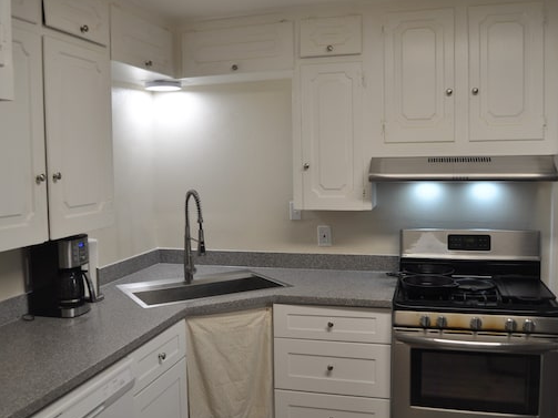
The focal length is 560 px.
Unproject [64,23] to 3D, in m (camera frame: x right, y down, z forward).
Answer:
(-0.85, -0.73, 2.21)

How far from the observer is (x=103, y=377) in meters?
1.85

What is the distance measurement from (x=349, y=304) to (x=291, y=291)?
31 centimetres

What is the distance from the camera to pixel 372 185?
296cm

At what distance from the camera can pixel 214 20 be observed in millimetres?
3056

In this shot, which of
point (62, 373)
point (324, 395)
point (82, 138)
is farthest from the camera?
point (324, 395)

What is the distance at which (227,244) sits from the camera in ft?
11.3

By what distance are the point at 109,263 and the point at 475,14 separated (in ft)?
7.40

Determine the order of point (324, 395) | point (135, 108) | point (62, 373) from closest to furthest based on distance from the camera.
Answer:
1. point (62, 373)
2. point (324, 395)
3. point (135, 108)

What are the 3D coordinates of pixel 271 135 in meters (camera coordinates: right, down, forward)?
(-0.05, -0.43, 3.33)

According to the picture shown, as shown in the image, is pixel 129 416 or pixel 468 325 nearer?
pixel 129 416

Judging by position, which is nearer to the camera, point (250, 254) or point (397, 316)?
point (397, 316)

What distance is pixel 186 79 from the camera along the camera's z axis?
316cm

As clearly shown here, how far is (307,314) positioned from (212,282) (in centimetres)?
63

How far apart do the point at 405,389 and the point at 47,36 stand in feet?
7.06

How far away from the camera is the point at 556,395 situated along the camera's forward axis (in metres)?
2.49

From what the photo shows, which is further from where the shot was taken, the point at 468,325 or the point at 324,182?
the point at 324,182

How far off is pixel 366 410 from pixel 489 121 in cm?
153

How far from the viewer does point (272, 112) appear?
3.30 m

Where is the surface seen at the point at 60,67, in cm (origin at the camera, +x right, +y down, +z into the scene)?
(-86, -56, 218)

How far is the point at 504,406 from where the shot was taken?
8.39 feet

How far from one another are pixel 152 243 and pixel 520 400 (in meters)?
2.20

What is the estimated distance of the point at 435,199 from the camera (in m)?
3.12
